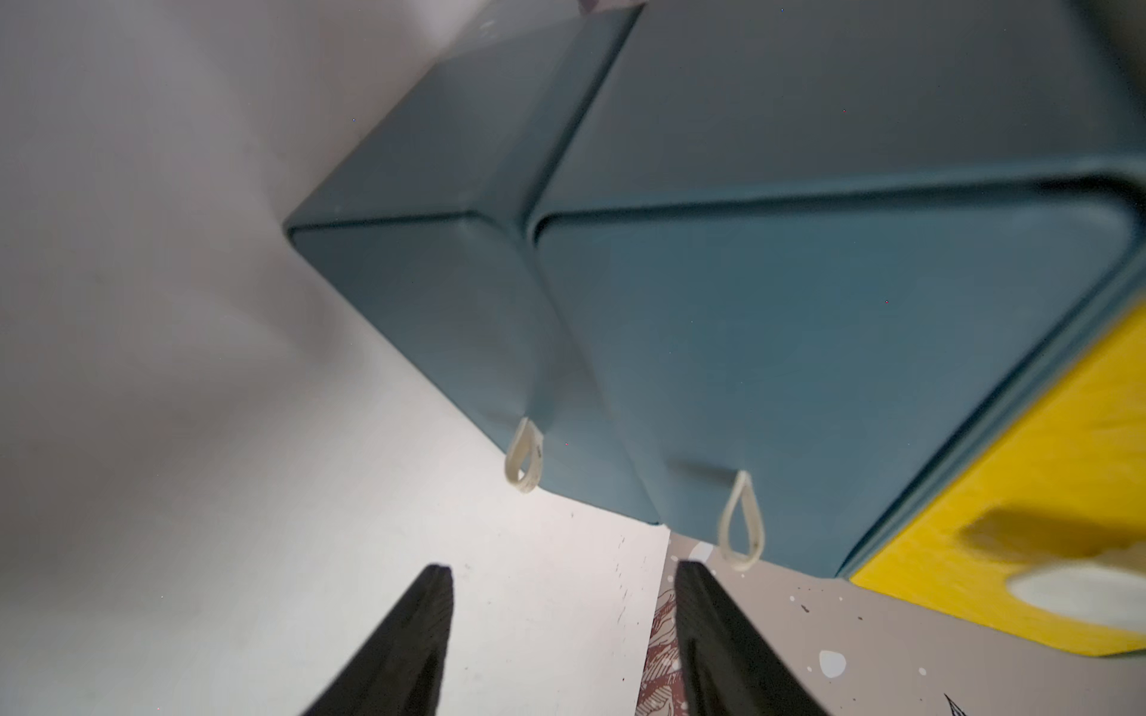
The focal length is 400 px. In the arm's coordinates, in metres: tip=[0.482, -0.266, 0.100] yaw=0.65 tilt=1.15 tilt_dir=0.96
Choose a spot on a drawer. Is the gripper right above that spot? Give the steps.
Drawer: pixel (807, 371)
Going straight down, the gripper lands at: (338, 497)
Error right in the image ~ 0.007 m
Error up in the image ~ 0.050 m
Image right, in the arm's axes = (cos(yaw), sin(yaw)) = (cos(0.65), sin(0.65)) = (0.796, 0.605)
Image up, in the arm's axes = (-sin(yaw), cos(yaw)) = (-0.605, 0.796)
Move = error right * image right + error up * image up = 0.007 * (0.796, 0.605) + 0.050 * (-0.605, 0.796) = (-0.025, 0.044) m
New position = tip + move = (0.482, -0.266) + (-0.025, 0.044) = (0.457, -0.222) m
Length of the move = sqrt((-0.025)**2 + 0.044**2) = 0.051 m
Lined up (within 0.02 m)? 0.051 >= 0.02, so no
